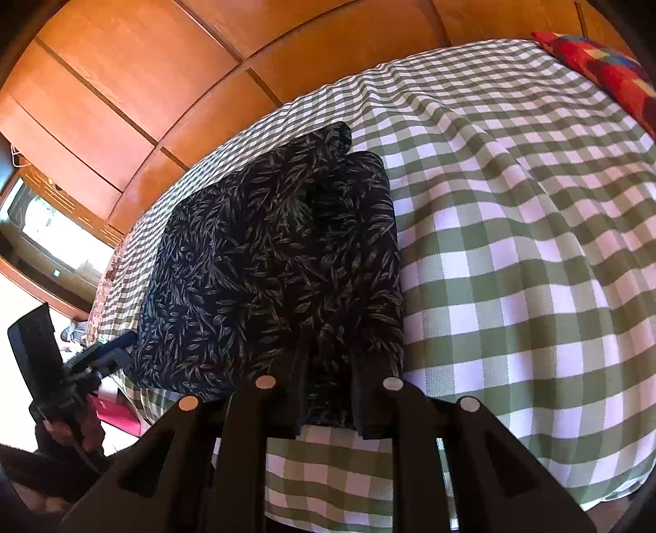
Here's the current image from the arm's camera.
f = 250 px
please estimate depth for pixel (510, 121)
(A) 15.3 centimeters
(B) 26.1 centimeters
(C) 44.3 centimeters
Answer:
(A) 15.3 centimeters
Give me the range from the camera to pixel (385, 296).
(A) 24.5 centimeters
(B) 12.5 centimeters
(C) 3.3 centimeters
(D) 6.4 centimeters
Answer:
(B) 12.5 centimeters
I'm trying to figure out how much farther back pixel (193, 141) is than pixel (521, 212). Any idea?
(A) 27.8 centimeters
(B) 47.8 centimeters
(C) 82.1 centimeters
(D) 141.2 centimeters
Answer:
(B) 47.8 centimeters
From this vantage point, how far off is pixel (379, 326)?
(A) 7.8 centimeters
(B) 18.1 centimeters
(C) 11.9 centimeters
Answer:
(C) 11.9 centimeters
